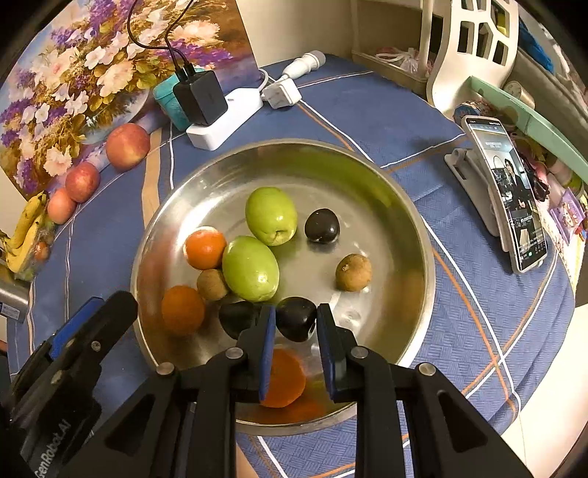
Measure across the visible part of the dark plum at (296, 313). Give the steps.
Actual span ≈ 2.7 cm
Opposite edges: (296, 296), (296, 342)
Span in the image = 342 − 296 = 46 px
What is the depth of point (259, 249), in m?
0.149
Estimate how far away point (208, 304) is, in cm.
17.1
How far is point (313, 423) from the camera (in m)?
0.100
